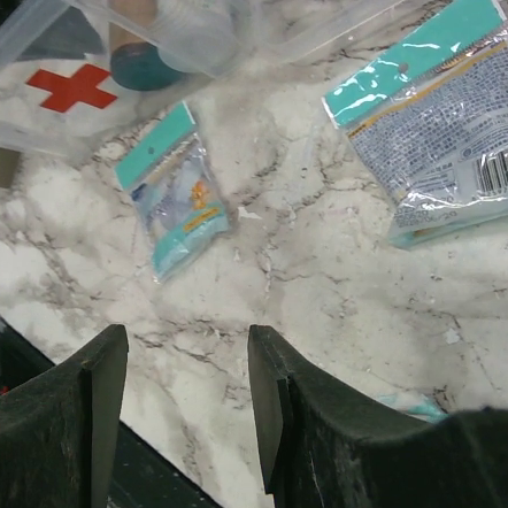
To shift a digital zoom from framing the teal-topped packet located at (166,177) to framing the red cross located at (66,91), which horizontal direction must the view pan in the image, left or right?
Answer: left
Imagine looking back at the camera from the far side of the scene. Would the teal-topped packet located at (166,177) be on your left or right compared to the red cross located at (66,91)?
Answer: left
